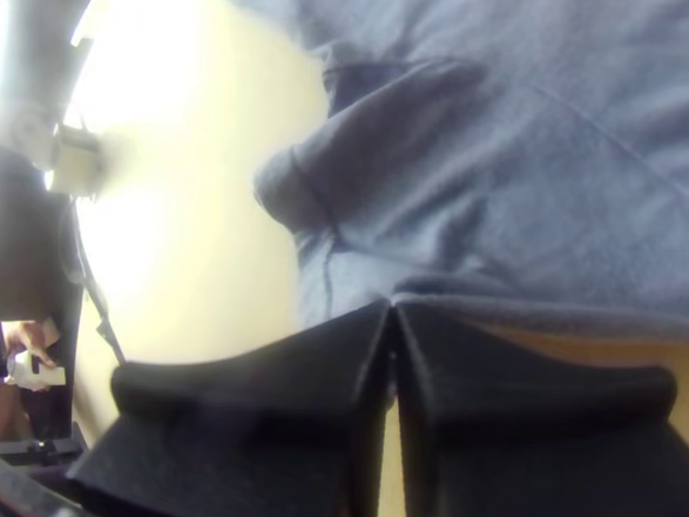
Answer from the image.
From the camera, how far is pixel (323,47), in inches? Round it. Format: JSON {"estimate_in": 8}
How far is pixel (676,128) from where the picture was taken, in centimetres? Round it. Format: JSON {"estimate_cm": 10}
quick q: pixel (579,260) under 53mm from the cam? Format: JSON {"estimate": false}
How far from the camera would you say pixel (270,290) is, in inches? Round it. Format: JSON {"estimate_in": 9}
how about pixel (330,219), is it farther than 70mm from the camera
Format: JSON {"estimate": true}
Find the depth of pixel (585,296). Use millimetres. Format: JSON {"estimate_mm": 123}
